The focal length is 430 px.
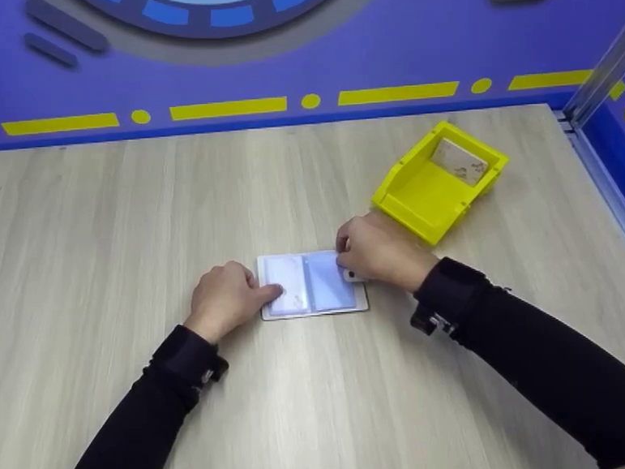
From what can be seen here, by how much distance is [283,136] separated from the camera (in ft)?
2.71

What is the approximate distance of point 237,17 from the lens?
0.63 metres

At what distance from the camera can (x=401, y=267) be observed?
21.39 inches

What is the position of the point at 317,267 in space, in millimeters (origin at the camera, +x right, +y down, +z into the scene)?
(7, 52, 688)

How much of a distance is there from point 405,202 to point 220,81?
377 millimetres

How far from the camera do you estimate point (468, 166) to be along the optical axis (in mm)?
773

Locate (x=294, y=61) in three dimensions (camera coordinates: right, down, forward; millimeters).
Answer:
(-31, -294, 718)

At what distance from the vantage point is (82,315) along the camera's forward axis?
633 mm

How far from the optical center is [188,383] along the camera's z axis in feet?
1.64

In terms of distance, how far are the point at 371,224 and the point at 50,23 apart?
0.56 m

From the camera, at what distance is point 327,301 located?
0.66 m

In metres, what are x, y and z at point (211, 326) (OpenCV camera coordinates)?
(-0.125, 0.114, 0.524)

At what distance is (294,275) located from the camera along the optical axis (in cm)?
67.7

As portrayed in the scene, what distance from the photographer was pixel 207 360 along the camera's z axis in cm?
51.4
